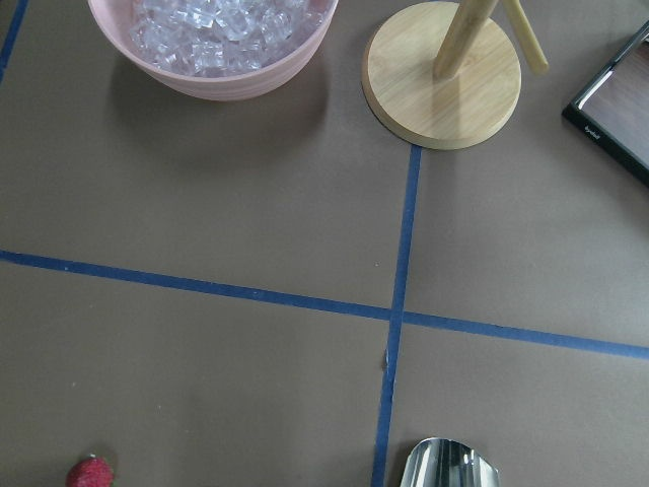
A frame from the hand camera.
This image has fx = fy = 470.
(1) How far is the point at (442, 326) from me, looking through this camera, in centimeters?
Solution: 40.7 centimeters or so.
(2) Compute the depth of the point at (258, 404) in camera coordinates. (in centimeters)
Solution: 38.9 centimeters, roughly.
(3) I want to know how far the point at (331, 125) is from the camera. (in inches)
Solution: The depth is 17.4 inches.
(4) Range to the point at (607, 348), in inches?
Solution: Maybe 16.0 inches.
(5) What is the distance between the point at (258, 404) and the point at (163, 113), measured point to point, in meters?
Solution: Around 0.278 meters, point to point.
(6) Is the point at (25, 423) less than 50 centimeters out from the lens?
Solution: Yes
